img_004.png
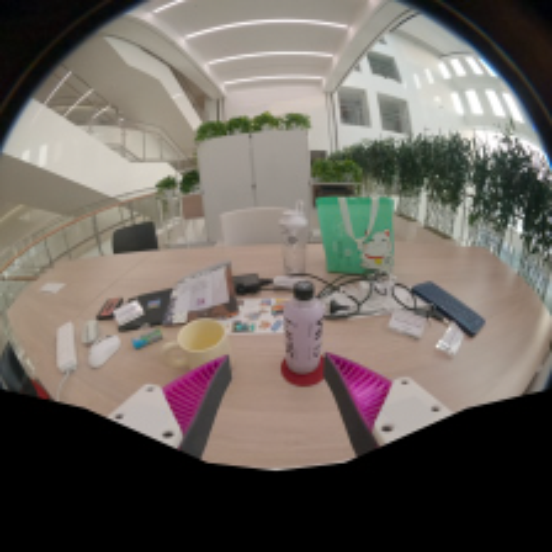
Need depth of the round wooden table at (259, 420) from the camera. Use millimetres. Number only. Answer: 282
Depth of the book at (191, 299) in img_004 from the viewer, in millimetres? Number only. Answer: 601
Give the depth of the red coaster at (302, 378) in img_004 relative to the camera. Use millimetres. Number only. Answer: 357
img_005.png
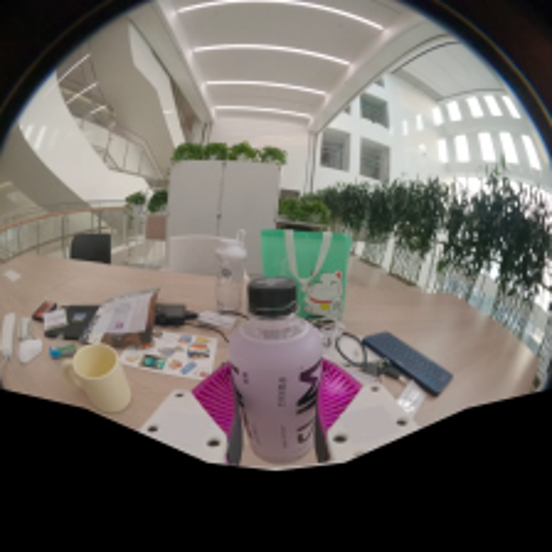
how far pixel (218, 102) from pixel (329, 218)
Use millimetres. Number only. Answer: 6290
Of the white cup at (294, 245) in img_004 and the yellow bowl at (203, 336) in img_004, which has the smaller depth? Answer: yellow bowl
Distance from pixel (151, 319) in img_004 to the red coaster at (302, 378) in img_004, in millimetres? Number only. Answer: 430
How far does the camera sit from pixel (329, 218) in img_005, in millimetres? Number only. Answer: 3010
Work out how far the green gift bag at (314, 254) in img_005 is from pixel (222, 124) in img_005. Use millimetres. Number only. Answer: 7947
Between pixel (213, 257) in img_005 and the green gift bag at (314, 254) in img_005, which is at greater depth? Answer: pixel (213, 257) in img_005
